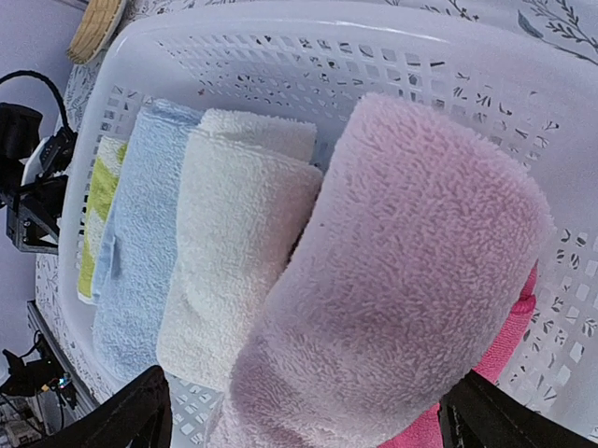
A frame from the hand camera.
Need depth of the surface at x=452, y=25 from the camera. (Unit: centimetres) Looks like 9.2 cm.
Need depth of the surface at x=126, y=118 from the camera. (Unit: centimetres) Looks like 22.5 cm.
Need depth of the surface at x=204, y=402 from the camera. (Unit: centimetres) Looks like 19.5 cm.
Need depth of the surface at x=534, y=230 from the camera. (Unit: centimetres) Looks like 6.5 cm.
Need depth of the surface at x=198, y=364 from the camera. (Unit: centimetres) Looks like 14.1 cm.
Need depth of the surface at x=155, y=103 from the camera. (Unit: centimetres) Looks like 14.8 cm.
